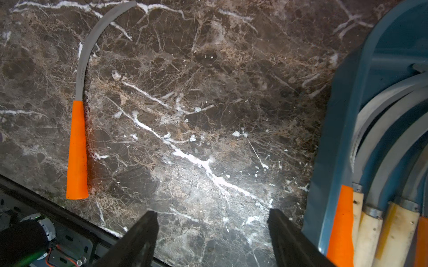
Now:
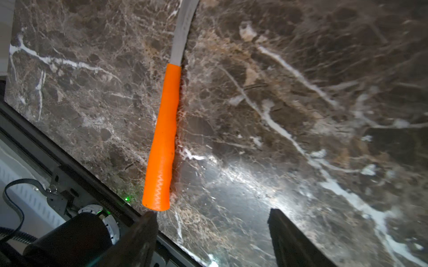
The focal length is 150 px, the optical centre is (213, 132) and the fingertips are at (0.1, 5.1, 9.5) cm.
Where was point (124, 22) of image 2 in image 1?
[46, 80]
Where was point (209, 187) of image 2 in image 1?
[114, 175]
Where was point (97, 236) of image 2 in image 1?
[34, 235]
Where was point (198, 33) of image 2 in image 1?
[90, 80]
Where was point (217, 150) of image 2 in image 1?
[114, 148]
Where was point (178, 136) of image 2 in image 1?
[89, 145]
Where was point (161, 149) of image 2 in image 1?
[74, 155]
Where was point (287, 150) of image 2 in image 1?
[151, 138]
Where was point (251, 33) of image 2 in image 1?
[118, 76]
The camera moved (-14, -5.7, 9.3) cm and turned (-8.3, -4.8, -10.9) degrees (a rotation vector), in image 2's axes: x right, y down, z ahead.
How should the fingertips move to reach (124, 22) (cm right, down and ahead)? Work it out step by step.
Same point in image 1: (46, 80)
Lens distortion: small
With the camera's turn undone = (46, 80) rotated by (8.3, 4.8, 10.9) degrees = (75, 30)
Parallax in x = 75 − 124 = -49 px
Pixels from centre = 75 − 213 = -138 px
Depth = (focal length × move right − pixels from centre × move ahead) / parallax = (150 × (-14) − (-138) × 9.3) / (-49) = (-2100 − (-1283.4)) / (-49) = -816.6 / (-49) = 16.7 cm
Right of the camera ≈ -10.0 cm
Down from the camera ≈ -11.6 cm
Offset = (right, down, depth) − fingertips = (-10.0, -11.6, 16.7) − (0.1, 5.1, 9.5) = (-10.1, -16.7, 7.2) cm
Is that point where the fingertips would close? no
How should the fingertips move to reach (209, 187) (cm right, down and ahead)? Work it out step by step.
Same point in image 1: (114, 175)
Lens distortion: small
With the camera's turn undone = (114, 175) rotated by (8.3, 4.8, 10.9) degrees = (129, 134)
Parallax in x = 129 − 209 = -80 px
Pixels from centre = 129 − 213 = -84 px
Depth = (focal length × move right − pixels from centre × move ahead) / parallax = (150 × (-14) − (-84) × 9.3) / (-80) = (-2100 − (-781.2)) / (-80) = -1318.8 / (-80) = 16.5 cm
Right of the camera ≈ -0.5 cm
Down from the camera ≈ 5.6 cm
Offset = (right, down, depth) − fingertips = (-0.5, 5.6, 16.5) − (0.1, 5.1, 9.5) = (-0.6, 0.5, 7.0) cm
Is that point where the fingertips would close? no
